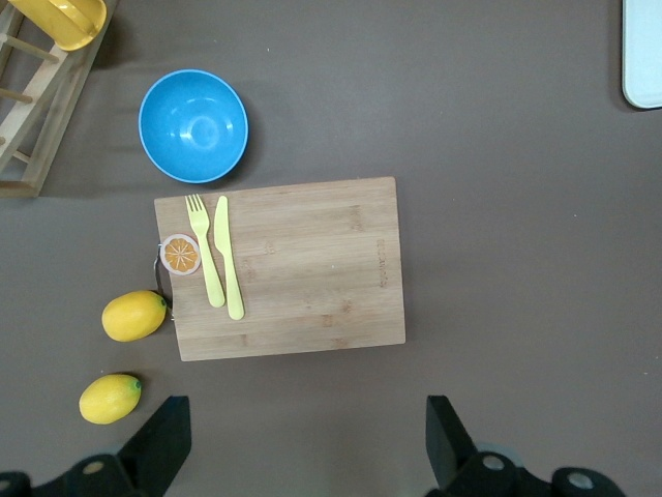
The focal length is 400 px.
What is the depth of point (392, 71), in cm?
52.9
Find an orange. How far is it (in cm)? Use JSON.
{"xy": [180, 251], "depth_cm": 55.6}
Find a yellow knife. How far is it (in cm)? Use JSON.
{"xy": [221, 222], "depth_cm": 54.9}
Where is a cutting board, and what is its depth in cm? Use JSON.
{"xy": [316, 245], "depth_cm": 55.7}
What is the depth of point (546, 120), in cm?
53.9
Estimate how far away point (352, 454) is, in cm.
62.2
